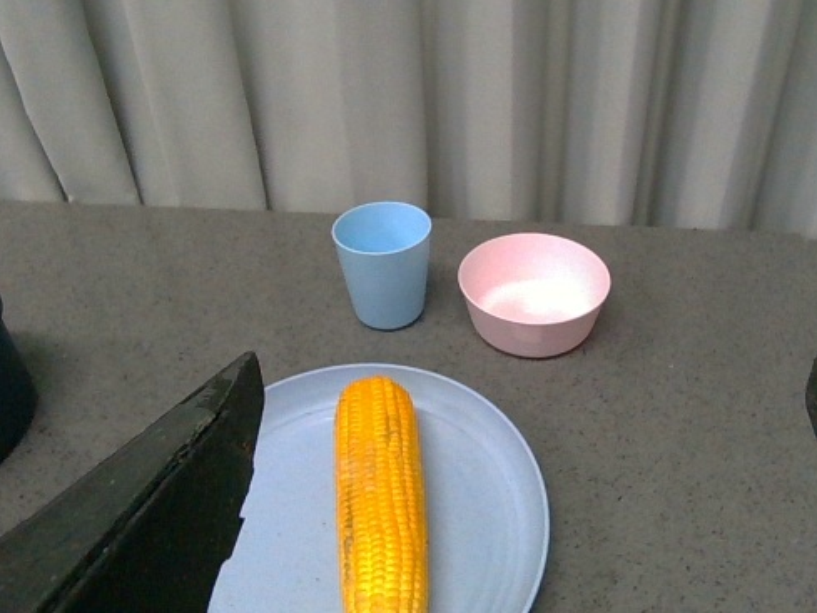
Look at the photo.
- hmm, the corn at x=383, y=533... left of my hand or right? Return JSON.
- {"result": "left"}
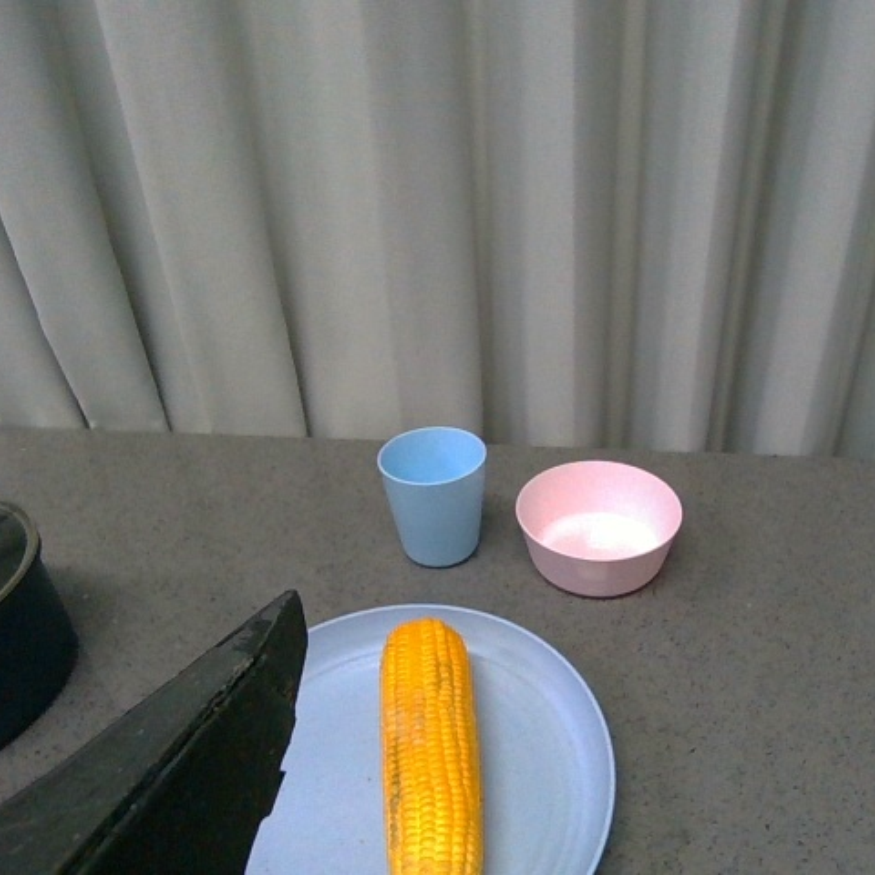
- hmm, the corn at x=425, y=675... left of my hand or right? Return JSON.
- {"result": "left"}
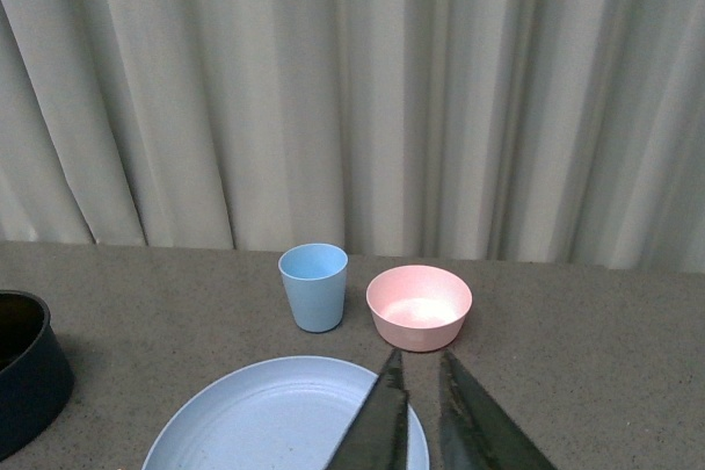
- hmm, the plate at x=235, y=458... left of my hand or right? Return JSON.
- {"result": "left"}
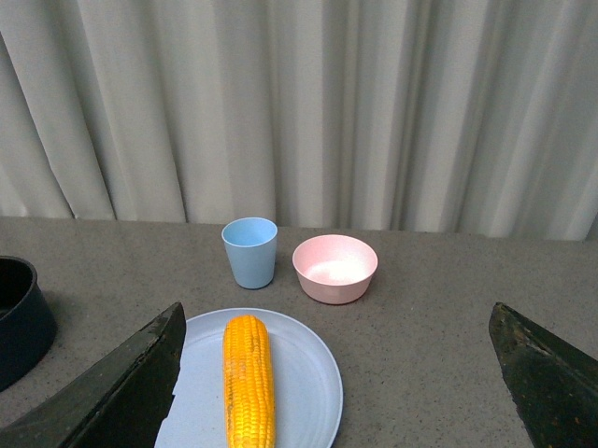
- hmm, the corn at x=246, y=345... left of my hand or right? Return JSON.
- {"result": "left"}
